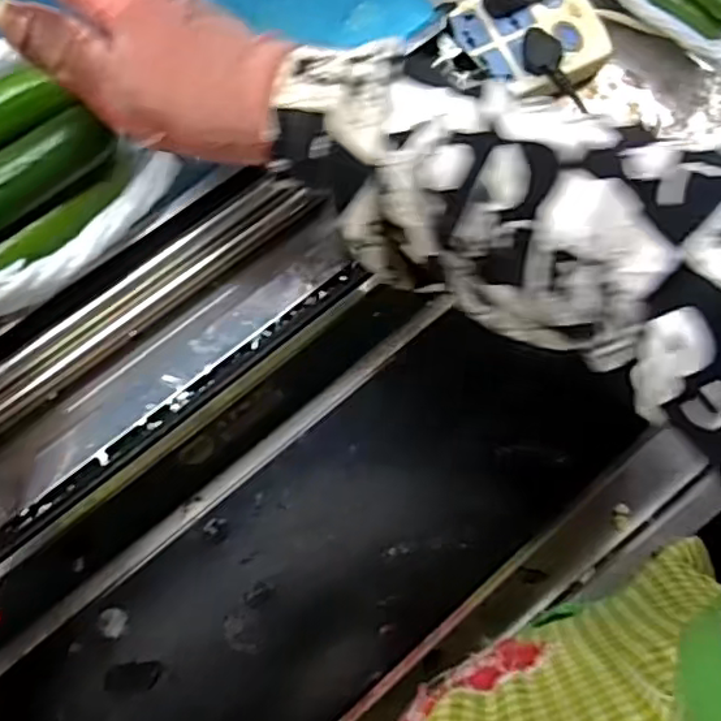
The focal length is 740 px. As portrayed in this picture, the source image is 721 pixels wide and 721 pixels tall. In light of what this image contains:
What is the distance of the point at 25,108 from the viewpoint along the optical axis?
33.5 cm

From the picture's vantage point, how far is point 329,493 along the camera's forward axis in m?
0.419

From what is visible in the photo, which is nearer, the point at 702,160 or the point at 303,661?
the point at 702,160

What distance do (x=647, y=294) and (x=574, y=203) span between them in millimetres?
40

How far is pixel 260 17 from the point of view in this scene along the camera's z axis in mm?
408

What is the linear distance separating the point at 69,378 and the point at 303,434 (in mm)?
127

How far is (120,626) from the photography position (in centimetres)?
40.6

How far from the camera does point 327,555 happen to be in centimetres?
41.5

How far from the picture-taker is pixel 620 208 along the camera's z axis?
0.804ft

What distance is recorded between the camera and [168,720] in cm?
40.3

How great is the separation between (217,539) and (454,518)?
128mm

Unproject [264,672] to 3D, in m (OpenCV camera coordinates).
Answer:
(-0.048, 0.154, 0.411)

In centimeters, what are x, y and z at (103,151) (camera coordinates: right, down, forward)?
(-12.3, -10.2, 34.8)

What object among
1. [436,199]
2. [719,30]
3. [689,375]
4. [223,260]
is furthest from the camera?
[719,30]

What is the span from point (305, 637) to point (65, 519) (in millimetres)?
136

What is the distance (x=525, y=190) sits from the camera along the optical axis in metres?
0.259

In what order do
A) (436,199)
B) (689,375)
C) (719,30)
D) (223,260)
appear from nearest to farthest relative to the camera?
1. (689,375)
2. (436,199)
3. (223,260)
4. (719,30)

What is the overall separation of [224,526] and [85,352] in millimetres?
118

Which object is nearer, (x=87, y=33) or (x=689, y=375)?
(x=689, y=375)

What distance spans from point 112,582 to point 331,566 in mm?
114

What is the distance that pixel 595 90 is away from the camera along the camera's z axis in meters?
0.608

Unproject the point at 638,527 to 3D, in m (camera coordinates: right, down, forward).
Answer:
(0.197, 0.113, 0.541)

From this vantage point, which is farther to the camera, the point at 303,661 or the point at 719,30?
the point at 719,30
